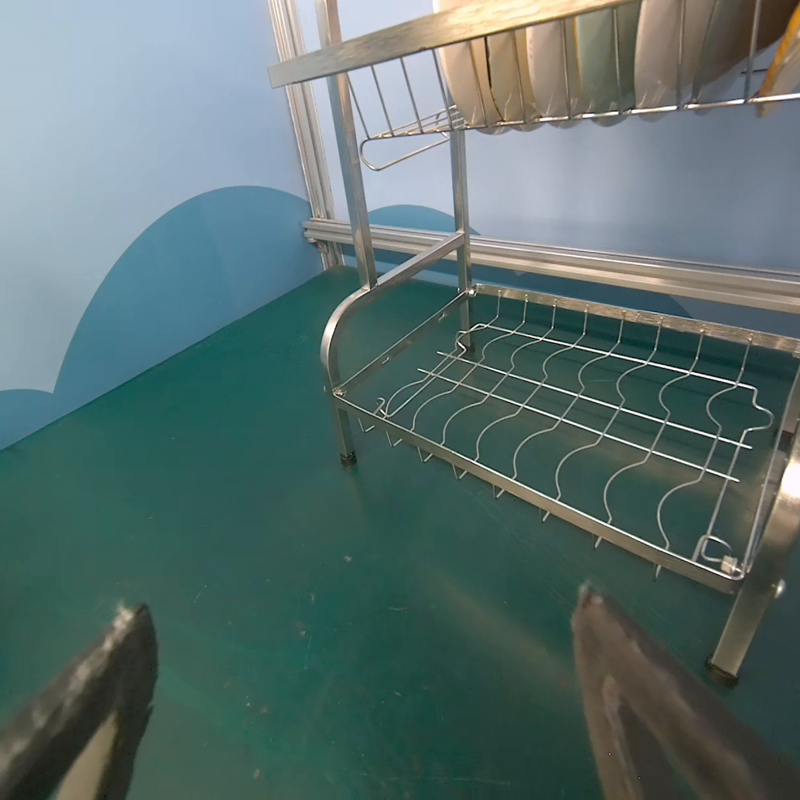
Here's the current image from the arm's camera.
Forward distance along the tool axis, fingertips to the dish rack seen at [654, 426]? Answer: 30.2 cm
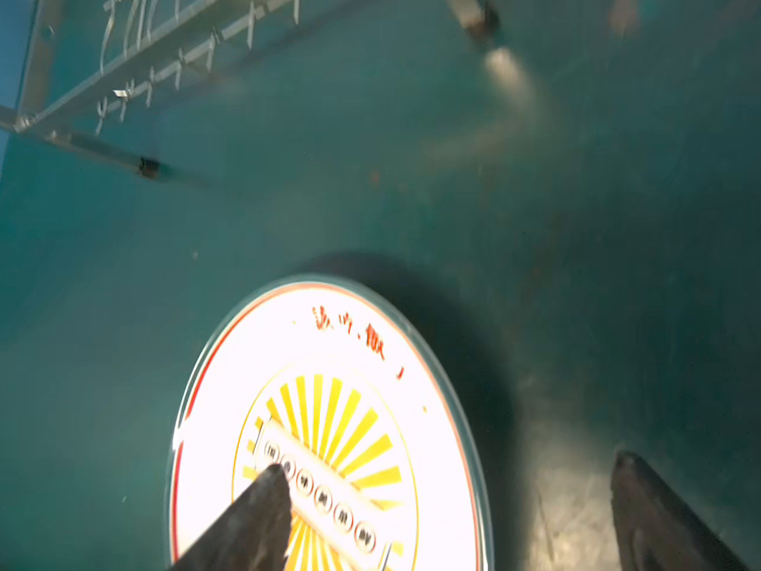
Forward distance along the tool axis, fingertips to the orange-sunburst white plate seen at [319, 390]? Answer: 9.8 cm
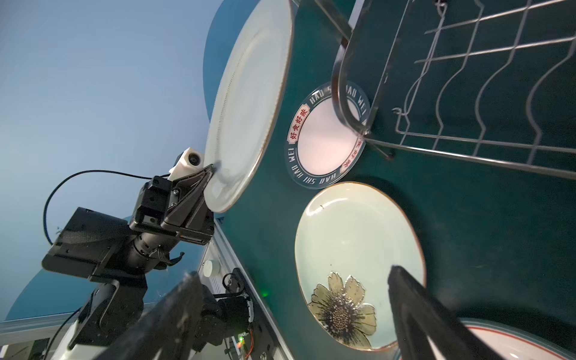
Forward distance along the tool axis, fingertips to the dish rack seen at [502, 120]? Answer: 14.9 cm
